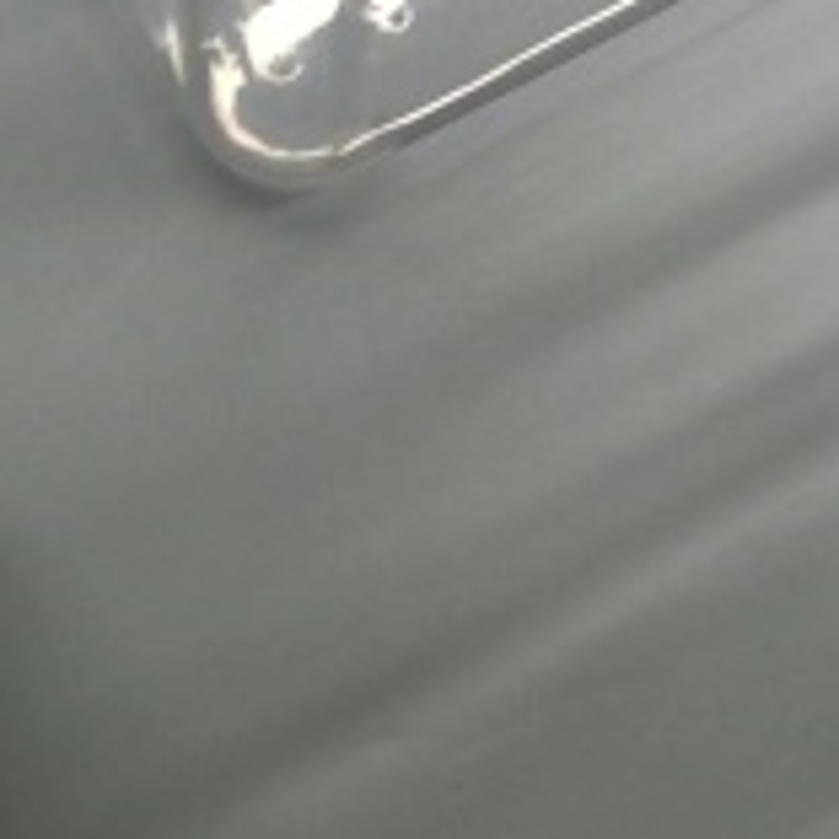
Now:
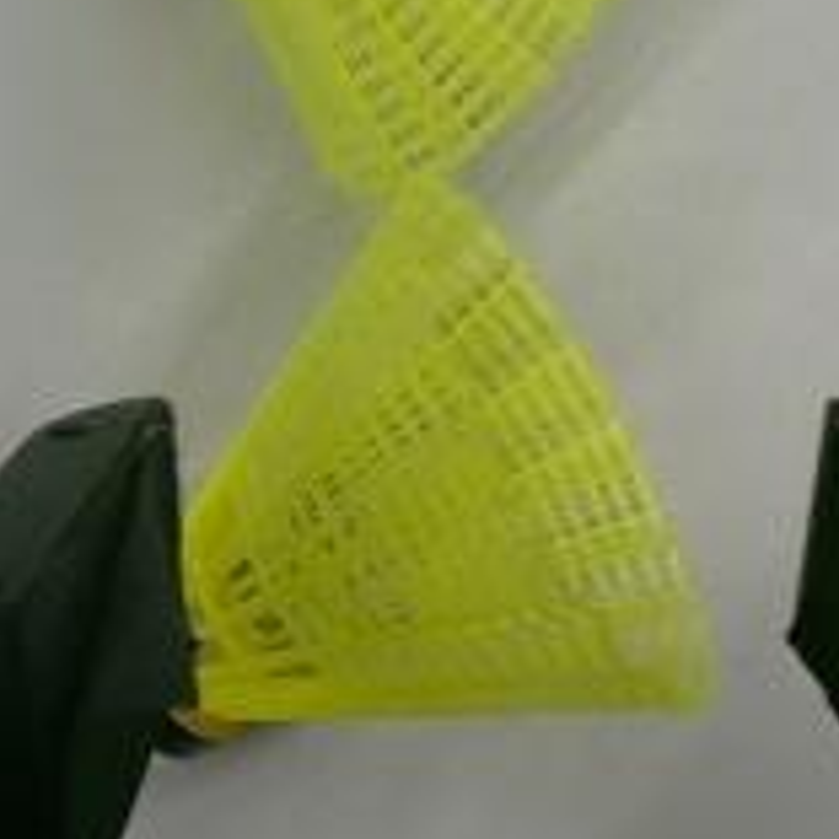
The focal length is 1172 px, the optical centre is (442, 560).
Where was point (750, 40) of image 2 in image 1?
out of view
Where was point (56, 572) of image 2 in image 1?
on the gripper
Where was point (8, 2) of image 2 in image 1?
out of view
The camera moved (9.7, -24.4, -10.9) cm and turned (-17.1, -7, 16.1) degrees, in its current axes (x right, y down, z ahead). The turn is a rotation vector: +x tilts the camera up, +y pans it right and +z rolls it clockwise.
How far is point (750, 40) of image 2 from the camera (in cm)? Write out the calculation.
Same point in image 1: out of view, so can't triangulate
Depth by eye ≈ 15.0 cm
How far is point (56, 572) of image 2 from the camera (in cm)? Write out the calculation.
Same point in image 1: it moves with the camera, so can't triangulate
Depth by eye ≈ 8.1 cm
